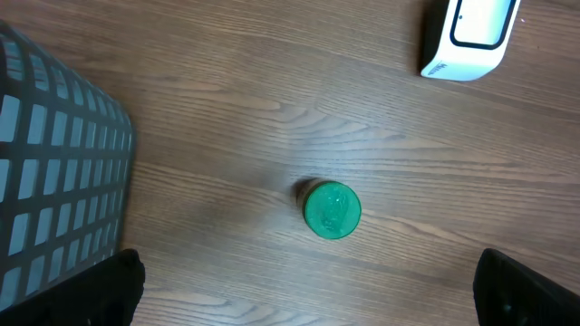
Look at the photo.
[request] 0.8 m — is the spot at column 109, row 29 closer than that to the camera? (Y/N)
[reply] Y.
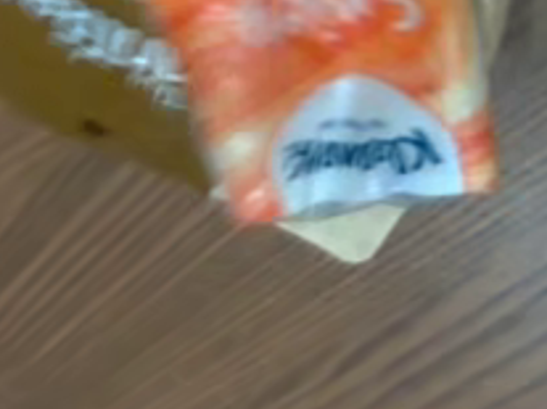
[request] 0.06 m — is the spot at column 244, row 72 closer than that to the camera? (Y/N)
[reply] N.
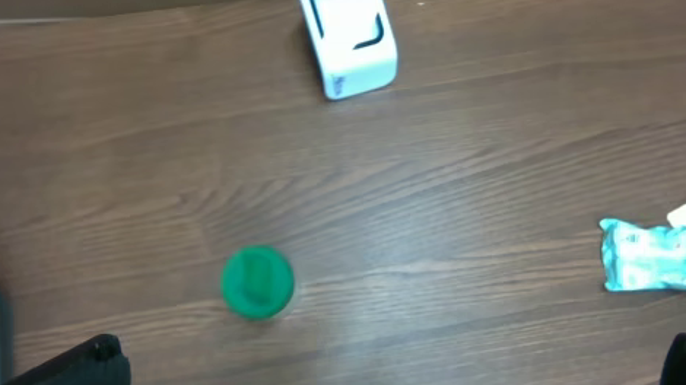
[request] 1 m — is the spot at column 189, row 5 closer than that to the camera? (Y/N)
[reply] Y.
